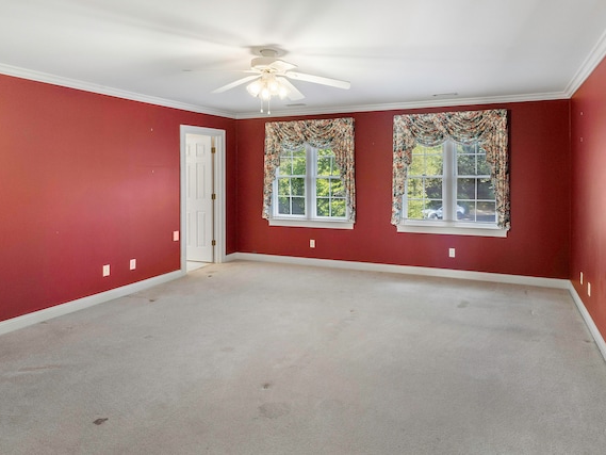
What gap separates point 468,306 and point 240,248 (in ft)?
13.6

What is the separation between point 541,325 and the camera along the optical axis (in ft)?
13.9

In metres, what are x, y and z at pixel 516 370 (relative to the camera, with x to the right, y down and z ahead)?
(1.54, 1.03, 3.25)

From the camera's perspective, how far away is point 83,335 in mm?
4150

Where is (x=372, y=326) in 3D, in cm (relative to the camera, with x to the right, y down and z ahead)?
(65, 93, 427)

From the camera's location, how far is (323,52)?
3.78 metres

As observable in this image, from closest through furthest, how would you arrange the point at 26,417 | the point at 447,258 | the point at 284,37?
the point at 26,417
the point at 284,37
the point at 447,258

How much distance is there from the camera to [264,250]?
7.65 meters

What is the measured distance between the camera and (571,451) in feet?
7.41

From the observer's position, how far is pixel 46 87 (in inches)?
181

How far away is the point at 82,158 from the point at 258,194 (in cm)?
309

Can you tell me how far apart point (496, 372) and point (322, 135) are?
180 inches

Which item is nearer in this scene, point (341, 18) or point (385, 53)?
point (341, 18)

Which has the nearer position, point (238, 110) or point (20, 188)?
point (20, 188)

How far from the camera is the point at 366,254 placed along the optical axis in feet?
22.6

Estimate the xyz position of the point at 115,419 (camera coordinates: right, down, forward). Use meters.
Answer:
(-1.07, 1.10, 2.65)

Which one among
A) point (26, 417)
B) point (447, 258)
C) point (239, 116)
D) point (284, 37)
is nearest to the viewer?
point (26, 417)

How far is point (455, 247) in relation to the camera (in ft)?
20.6

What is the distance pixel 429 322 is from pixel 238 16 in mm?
3149

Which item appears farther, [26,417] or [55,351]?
[55,351]

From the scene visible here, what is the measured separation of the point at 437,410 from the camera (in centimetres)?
270

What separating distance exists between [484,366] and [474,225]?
3190mm

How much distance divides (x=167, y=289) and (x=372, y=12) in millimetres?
4249
